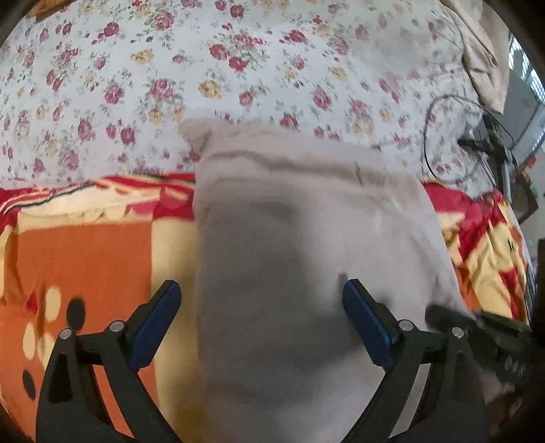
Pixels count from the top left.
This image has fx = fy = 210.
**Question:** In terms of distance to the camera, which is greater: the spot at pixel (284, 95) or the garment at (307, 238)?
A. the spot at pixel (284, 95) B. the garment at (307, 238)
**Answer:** A

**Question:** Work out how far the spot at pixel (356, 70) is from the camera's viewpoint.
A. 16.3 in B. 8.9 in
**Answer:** B

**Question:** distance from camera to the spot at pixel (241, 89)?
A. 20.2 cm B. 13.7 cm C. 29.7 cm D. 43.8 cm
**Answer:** A

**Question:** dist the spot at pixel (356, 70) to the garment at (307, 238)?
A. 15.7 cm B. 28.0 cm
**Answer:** B

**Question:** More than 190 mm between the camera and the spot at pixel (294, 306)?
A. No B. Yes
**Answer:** A

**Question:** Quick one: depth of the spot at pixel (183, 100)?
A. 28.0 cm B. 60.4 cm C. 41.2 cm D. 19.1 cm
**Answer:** D

